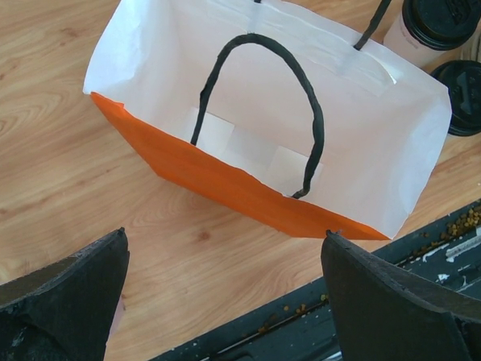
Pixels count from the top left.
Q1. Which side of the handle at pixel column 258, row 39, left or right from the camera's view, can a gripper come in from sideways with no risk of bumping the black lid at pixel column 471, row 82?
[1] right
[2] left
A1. 2

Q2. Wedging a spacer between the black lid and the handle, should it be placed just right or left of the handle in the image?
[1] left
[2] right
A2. 2

